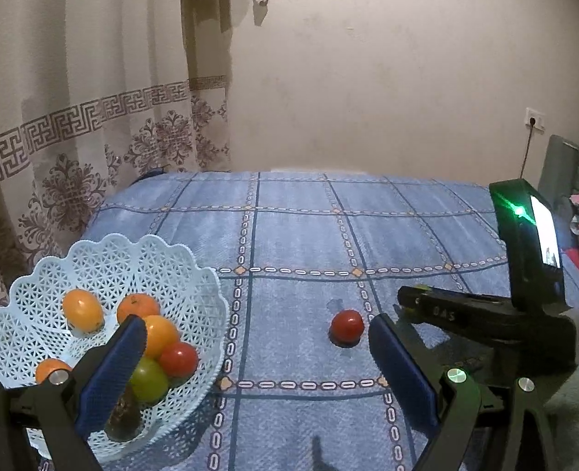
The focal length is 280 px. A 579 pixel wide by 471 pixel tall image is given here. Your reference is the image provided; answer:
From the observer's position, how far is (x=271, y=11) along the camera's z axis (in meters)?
0.827

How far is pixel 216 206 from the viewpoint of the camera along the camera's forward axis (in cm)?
39.8

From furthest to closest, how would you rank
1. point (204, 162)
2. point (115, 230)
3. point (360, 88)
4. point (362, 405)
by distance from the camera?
1. point (204, 162)
2. point (360, 88)
3. point (115, 230)
4. point (362, 405)

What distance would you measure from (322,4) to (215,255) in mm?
1053

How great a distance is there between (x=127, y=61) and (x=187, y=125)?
9.76 inches

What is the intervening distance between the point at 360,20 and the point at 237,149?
0.748m

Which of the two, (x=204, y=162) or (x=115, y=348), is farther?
(x=204, y=162)

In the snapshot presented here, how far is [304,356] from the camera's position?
0.706 feet

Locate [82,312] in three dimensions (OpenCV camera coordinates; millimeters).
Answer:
(-178, 68, 190)

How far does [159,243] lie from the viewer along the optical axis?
0.241 metres

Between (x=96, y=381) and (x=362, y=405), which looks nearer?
(x=96, y=381)

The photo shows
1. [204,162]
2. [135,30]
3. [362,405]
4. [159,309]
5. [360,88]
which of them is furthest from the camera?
[204,162]

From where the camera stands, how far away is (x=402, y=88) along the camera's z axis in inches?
38.09

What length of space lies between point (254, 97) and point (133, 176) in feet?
2.140

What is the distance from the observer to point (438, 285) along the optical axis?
11.40 inches

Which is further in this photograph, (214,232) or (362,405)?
(214,232)

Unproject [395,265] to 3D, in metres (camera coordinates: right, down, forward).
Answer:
(0.126, 0.035, 0.317)

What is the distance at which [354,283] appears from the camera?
0.291m

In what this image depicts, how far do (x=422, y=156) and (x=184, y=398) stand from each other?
4.084 ft

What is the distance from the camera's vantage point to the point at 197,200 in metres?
0.418

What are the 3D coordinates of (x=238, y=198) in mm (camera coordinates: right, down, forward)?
(-77, -57, 425)

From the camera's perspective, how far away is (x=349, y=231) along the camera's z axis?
0.370 metres

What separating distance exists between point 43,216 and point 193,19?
92.3 cm
